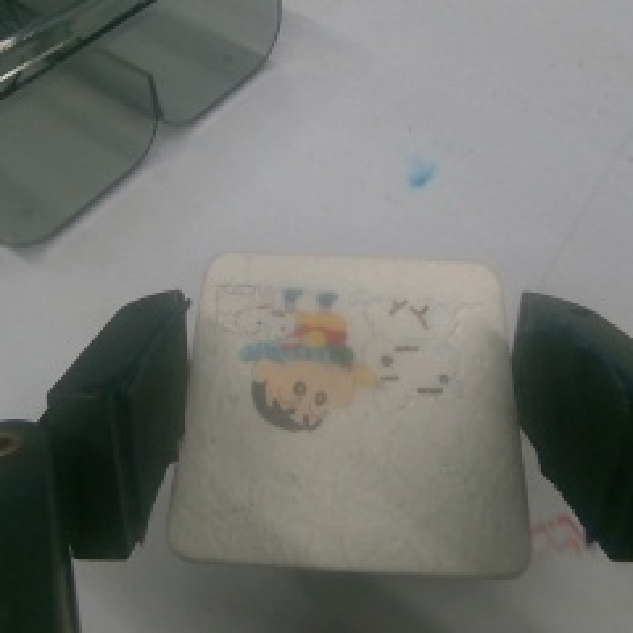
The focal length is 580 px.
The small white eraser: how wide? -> 5.0cm
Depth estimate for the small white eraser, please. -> 8.5cm
